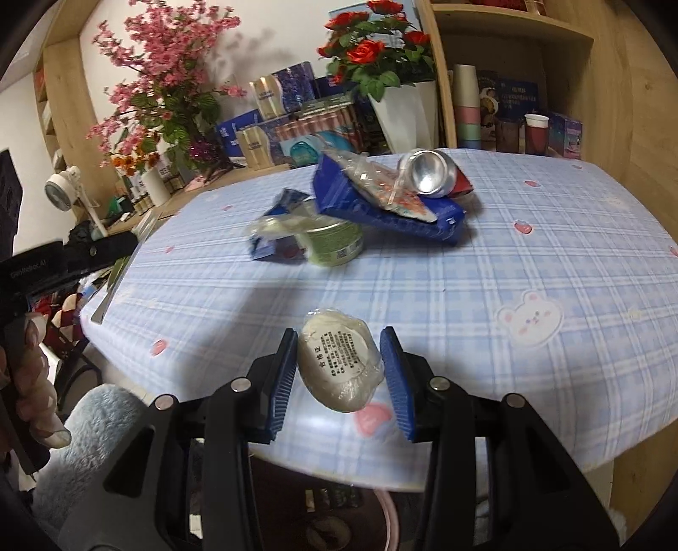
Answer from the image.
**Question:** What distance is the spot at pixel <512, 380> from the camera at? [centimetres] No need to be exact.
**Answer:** 14

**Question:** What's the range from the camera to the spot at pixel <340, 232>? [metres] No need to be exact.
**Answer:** 0.26

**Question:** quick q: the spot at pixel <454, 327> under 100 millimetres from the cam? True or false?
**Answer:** False.

